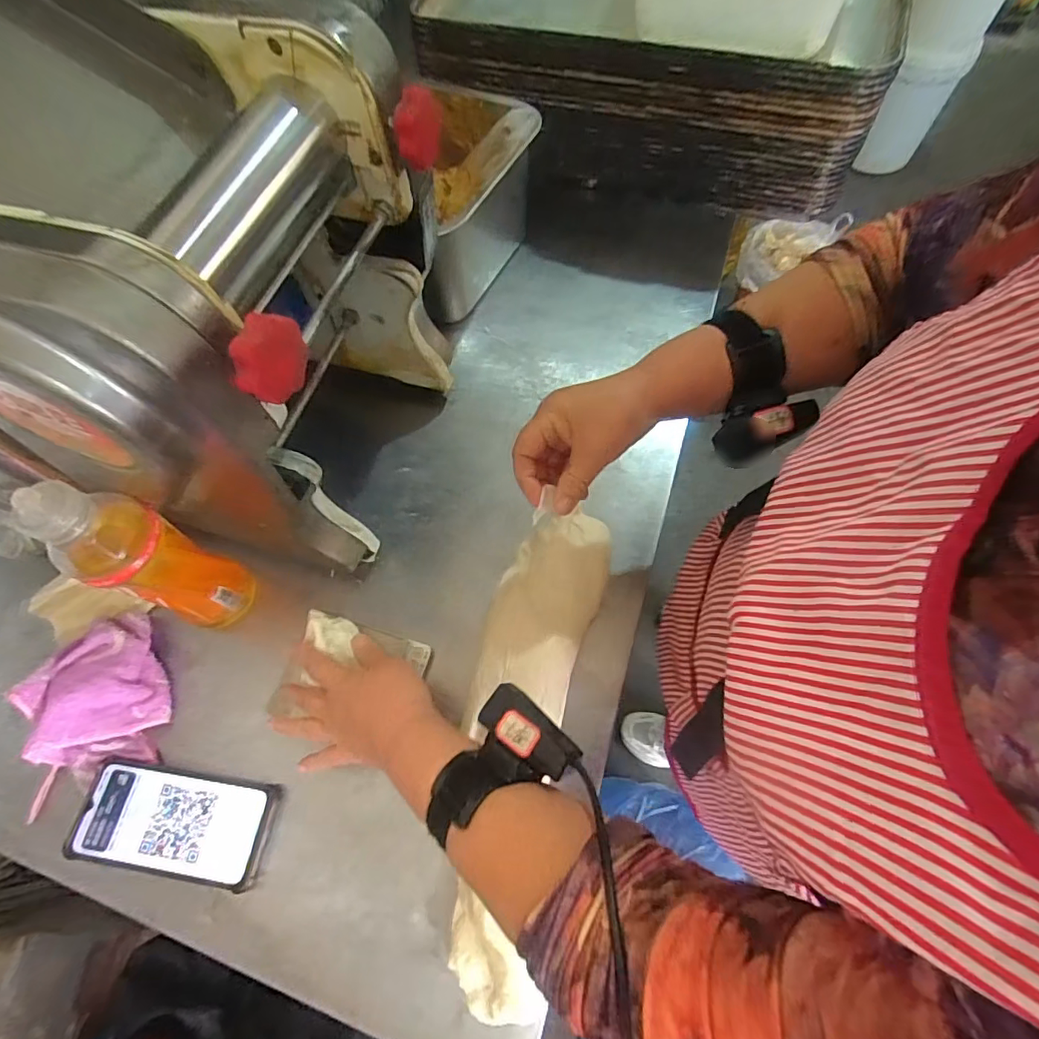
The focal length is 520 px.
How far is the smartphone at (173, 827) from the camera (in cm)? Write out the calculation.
Edge pixels: (84, 802), (269, 840)
Real size across the view ≈ 16.3 cm
Apparent size = √((269 - 84)² + (840 - 802)²) = 189 px
Distance from the camera = focal length × real size / apparent size = 520 × 16.3 / 189 = 44.8 cm
